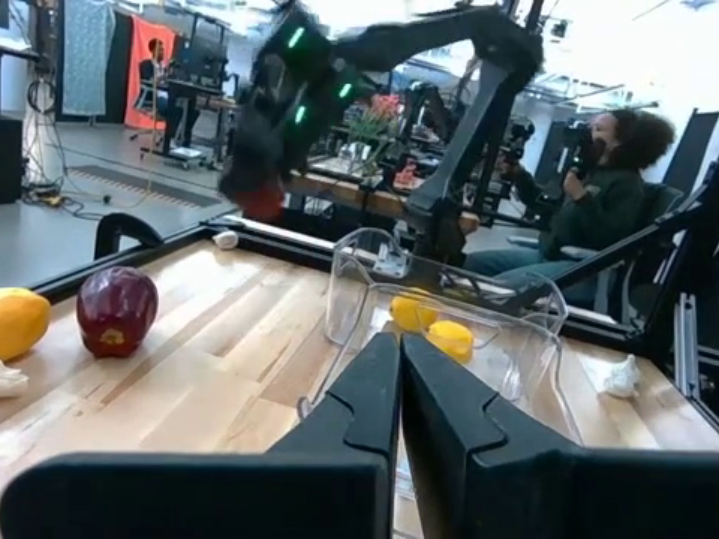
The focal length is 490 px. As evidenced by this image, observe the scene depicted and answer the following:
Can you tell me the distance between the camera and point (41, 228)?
3.042 meters

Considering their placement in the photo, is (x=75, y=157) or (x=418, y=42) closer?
(x=418, y=42)

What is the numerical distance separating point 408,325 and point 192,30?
15.759 feet

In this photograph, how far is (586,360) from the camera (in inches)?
26.53

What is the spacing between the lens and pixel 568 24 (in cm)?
417.6

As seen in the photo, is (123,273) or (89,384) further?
(123,273)

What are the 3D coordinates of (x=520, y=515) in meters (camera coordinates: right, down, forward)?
(0.016, 0.024, 0.047)

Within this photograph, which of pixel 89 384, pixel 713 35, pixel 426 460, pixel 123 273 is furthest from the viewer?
pixel 713 35

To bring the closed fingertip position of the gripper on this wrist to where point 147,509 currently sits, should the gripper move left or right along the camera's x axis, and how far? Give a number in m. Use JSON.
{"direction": "left", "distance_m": 0.025}

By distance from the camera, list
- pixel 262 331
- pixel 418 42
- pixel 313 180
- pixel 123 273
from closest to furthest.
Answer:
pixel 123 273
pixel 262 331
pixel 418 42
pixel 313 180

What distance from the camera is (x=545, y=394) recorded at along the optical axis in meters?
0.548

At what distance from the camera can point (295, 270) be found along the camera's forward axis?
74.9 cm

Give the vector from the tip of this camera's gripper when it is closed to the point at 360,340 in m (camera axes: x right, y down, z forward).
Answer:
(-0.009, 0.063, 0.457)

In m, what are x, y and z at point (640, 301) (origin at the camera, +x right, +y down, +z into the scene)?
(0.454, 0.052, 0.781)

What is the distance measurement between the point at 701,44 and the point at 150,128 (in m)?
4.961

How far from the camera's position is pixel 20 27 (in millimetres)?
3642

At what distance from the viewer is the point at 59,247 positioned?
9.325ft

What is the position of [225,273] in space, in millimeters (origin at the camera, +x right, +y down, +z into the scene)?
(-186, 5, 673)

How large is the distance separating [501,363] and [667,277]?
322 mm

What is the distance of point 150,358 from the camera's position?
1.430 feet

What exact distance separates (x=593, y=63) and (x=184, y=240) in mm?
4506

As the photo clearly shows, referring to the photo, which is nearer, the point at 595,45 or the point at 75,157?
the point at 595,45

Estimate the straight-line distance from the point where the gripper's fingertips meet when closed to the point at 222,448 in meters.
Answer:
0.285

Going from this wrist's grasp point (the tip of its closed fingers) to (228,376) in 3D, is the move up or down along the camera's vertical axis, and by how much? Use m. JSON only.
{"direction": "down", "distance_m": 0.077}

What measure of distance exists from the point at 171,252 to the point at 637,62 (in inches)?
182.19

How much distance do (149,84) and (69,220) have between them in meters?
2.003

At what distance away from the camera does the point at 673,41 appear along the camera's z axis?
3.961 metres
